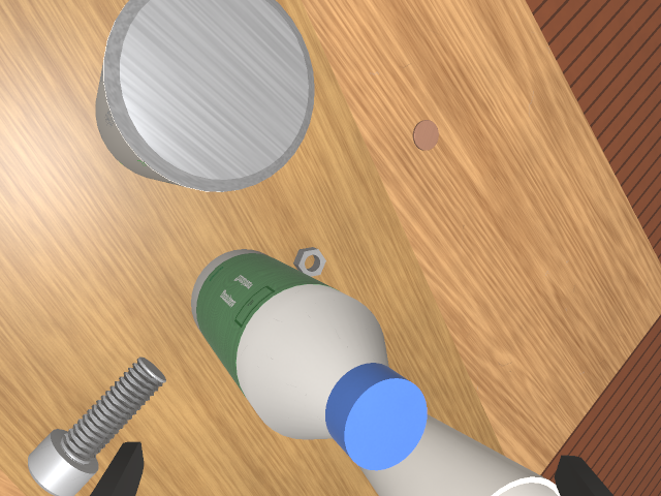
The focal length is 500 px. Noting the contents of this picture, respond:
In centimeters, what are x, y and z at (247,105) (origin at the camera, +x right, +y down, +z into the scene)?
(-2.6, -4.4, 15.3)

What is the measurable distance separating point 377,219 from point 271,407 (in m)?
0.172

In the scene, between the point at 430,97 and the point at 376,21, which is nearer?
the point at 376,21

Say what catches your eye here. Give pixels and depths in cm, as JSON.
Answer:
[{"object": "can", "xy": [205, 91], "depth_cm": 14.7}, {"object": "cup", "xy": [457, 469], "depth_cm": 26.5}, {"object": "nut", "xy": [317, 261], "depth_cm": 30.5}, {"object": "coin", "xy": [426, 134], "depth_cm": 33.2}, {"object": "bottle", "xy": [308, 358], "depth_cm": 17.1}, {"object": "bolt", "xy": [82, 443], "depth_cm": 24.1}]

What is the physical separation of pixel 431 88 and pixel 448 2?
0.180 feet

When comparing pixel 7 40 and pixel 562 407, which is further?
pixel 562 407

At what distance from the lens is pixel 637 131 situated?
185.4cm

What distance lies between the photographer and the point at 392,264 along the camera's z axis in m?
0.336

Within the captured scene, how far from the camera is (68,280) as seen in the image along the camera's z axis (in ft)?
0.810

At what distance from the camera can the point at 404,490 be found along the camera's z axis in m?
0.280

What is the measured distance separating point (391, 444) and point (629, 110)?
6.646 feet

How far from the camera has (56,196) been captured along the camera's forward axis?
239mm

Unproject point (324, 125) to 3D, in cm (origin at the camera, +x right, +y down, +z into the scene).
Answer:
(-0.4, -7.3, 29.8)

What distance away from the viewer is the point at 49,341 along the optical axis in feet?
0.811

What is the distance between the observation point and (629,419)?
6.927 feet

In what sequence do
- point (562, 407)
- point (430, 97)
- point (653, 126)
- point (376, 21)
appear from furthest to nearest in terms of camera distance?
point (653, 126)
point (562, 407)
point (430, 97)
point (376, 21)

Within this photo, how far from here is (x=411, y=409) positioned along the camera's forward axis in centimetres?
15.8

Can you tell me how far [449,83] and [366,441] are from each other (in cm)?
25.9
